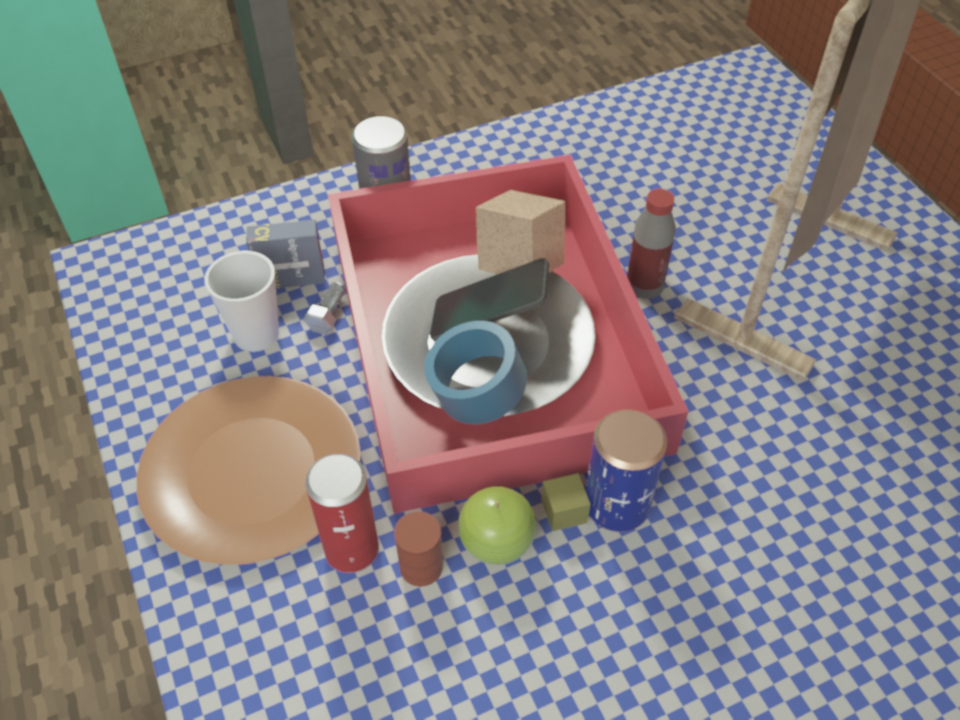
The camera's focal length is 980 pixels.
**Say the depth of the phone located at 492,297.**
107.6cm.

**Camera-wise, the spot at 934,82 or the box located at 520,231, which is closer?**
The box located at 520,231.

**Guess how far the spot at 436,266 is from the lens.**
115.5cm.

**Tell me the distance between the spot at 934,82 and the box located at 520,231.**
158.6cm.

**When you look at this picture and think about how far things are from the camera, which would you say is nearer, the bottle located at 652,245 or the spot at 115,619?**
The bottle located at 652,245.

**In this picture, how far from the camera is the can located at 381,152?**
114.0cm.

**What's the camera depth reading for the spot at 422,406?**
105.4cm.

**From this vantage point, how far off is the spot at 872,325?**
112.5cm.

